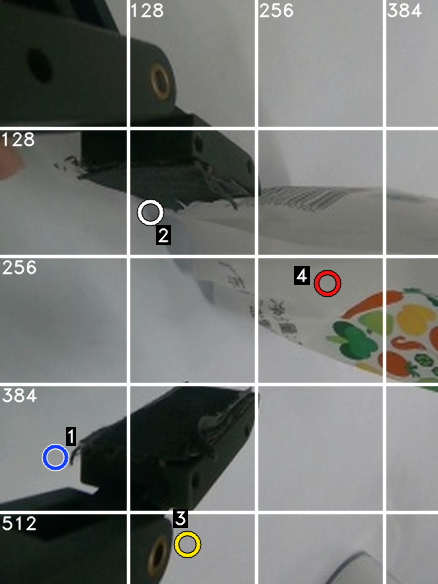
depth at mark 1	126 mm
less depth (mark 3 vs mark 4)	Mark 4
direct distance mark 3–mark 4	147 mm
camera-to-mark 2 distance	118 mm
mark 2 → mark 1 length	82 mm
